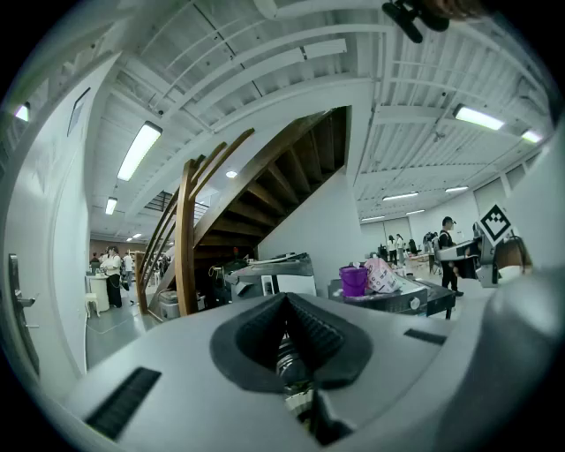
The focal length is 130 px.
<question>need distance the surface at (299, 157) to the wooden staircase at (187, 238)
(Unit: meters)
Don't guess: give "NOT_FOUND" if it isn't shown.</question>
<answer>~1.54 m</answer>
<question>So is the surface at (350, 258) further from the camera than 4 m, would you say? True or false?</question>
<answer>False.</answer>
